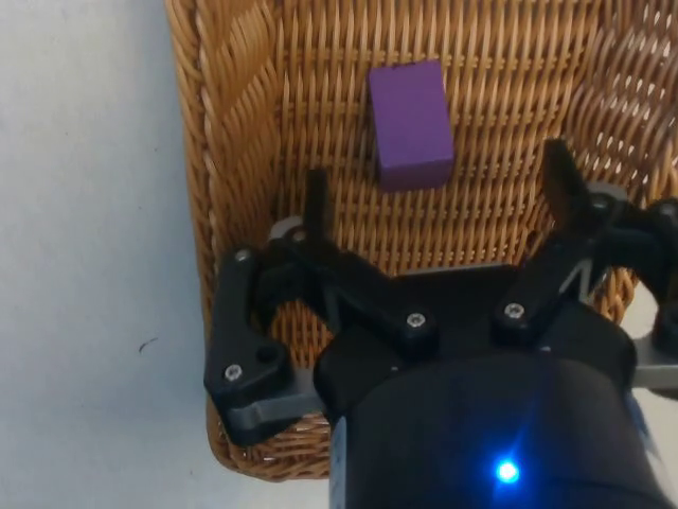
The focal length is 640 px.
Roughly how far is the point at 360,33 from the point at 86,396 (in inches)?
11.01

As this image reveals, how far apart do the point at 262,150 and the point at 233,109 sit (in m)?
0.036

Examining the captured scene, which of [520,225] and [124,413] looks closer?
[520,225]

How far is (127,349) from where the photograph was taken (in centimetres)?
37.8

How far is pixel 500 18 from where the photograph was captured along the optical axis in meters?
0.255

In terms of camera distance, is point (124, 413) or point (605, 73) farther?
point (124, 413)

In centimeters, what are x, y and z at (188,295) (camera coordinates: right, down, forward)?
(-8.4, 1.6, 35.3)

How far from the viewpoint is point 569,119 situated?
0.283 meters

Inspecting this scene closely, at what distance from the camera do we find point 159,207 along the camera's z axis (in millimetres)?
318

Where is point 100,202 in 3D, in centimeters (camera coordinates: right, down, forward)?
(-11.7, -3.1, 31.6)

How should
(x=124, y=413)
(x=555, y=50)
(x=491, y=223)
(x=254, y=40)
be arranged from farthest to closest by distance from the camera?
1. (x=124, y=413)
2. (x=491, y=223)
3. (x=555, y=50)
4. (x=254, y=40)

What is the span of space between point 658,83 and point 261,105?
152 mm

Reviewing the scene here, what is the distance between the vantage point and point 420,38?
25.8cm

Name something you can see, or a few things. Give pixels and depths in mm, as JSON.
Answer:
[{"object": "purple block", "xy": [409, 124], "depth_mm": 259}]

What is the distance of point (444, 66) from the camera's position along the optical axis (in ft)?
0.867

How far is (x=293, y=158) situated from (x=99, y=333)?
16.5 centimetres

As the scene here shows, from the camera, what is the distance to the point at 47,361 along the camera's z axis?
383 millimetres

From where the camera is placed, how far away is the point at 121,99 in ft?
0.933
